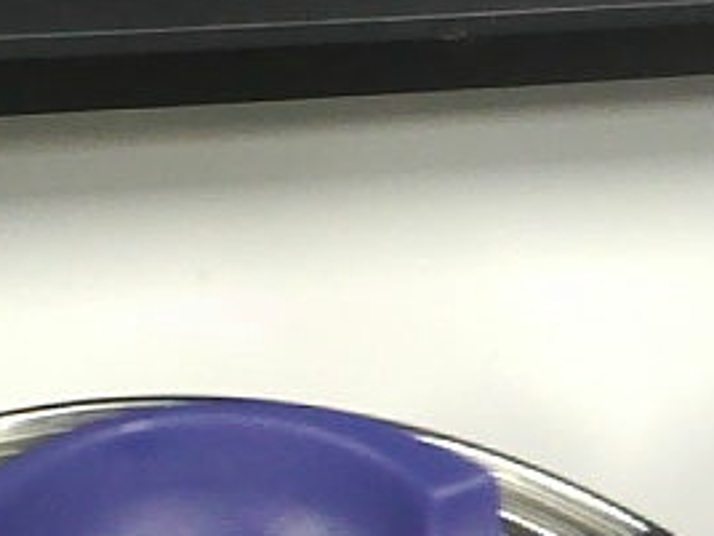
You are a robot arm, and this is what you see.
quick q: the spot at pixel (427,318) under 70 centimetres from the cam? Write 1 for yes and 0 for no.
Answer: 1
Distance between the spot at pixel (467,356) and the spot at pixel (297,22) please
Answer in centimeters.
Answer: 16.8
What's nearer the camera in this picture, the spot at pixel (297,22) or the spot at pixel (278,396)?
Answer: spot at pixel (297,22)
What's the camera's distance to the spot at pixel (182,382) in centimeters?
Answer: 44.3
